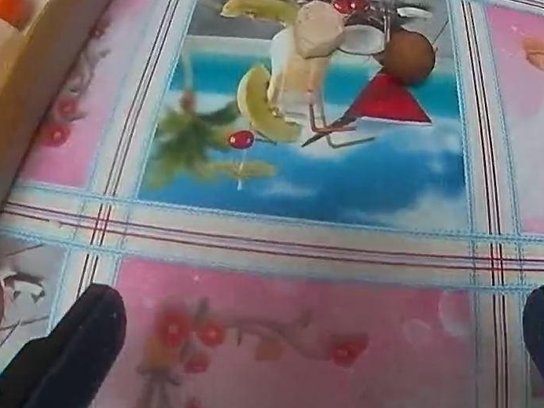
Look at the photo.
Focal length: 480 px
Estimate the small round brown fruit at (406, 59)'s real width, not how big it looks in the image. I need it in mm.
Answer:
22 millimeters.
